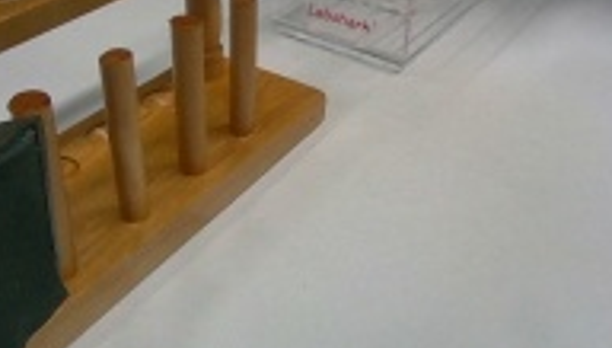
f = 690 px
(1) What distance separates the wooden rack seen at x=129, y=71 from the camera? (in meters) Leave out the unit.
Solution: 0.19
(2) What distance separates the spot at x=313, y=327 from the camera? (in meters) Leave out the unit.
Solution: 0.22
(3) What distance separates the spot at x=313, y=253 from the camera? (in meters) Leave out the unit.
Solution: 0.24
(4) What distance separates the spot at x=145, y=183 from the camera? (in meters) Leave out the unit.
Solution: 0.22
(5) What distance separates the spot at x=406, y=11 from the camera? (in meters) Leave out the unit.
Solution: 0.33
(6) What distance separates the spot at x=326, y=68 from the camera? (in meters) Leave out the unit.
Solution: 0.34
